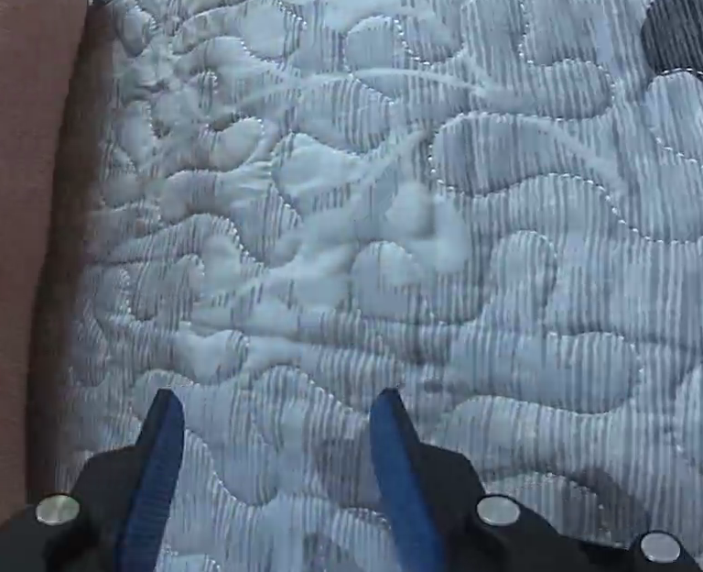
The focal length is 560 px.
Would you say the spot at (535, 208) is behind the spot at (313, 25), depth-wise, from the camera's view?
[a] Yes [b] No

b

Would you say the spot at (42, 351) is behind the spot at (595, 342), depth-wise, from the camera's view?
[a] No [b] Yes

b

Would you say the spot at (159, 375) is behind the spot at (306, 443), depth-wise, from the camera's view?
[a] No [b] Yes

b

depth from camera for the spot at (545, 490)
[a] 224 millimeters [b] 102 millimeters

b

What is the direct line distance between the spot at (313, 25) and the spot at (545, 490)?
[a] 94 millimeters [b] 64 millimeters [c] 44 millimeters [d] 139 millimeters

d

